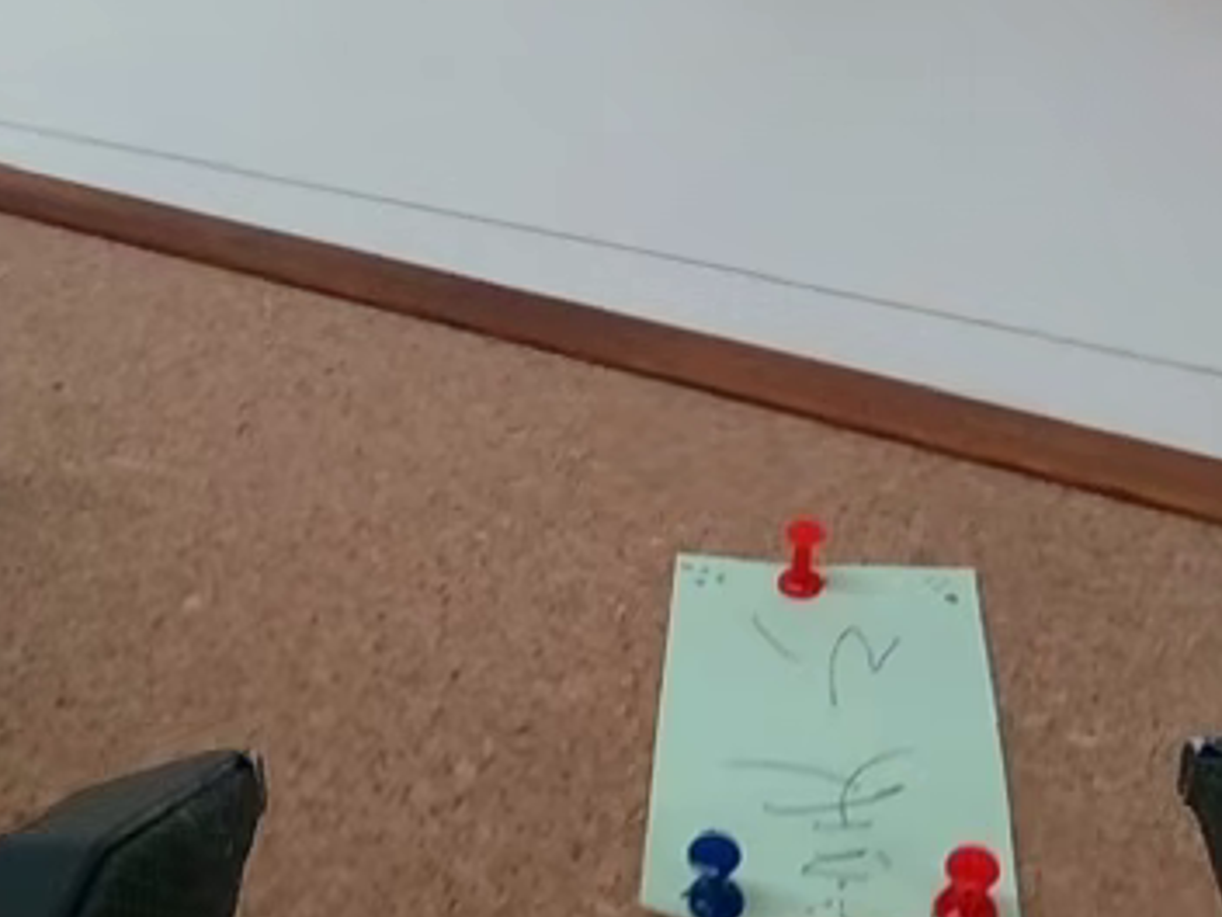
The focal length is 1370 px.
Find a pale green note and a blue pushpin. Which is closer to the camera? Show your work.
Pale green note: at (824, 720), depth: about 20.4 cm
Blue pushpin: at (716, 901), depth: about 17.9 cm
Compare the depths: 17.9 < 20.4
Closer to the camera: blue pushpin
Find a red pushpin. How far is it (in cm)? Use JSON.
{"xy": [970, 873], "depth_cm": 17.0}
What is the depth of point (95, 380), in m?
0.278
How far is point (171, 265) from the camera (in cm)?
31.5
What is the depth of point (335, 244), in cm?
33.7
